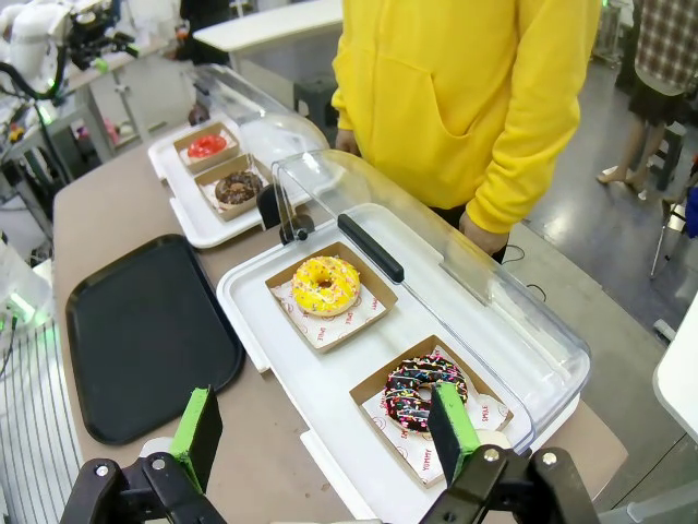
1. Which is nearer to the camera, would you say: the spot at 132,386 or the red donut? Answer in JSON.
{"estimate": "spot at 132,386"}
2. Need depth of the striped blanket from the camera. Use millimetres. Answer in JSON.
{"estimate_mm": null}
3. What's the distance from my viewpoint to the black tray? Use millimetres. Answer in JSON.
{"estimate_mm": 544}
